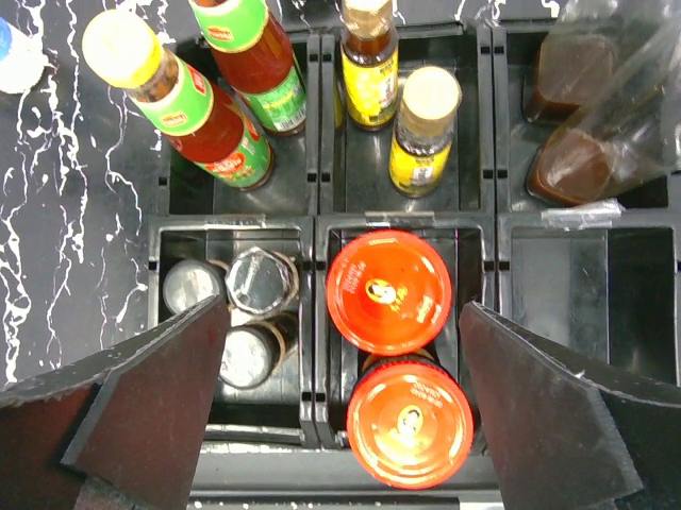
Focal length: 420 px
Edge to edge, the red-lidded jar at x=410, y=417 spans 6.5 centimeters.
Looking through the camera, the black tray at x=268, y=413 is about 34.3 centimeters away.
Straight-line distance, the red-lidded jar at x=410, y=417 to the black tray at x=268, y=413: 16.7 centimeters.
